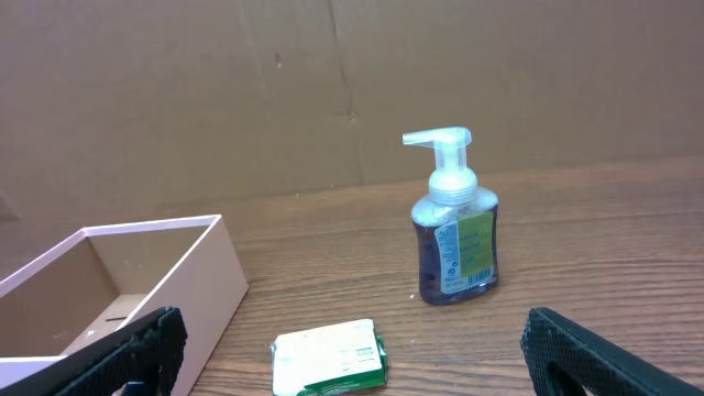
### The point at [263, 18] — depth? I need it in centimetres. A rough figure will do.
I'd estimate 54 centimetres.

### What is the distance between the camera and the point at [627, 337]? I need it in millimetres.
Somewhere near 284 millimetres.

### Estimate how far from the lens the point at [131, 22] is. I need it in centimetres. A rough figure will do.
I'd estimate 58 centimetres.

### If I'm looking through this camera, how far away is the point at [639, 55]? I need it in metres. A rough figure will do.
It's 0.49 metres away.

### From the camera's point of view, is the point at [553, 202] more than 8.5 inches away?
Yes

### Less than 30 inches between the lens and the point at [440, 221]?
Yes

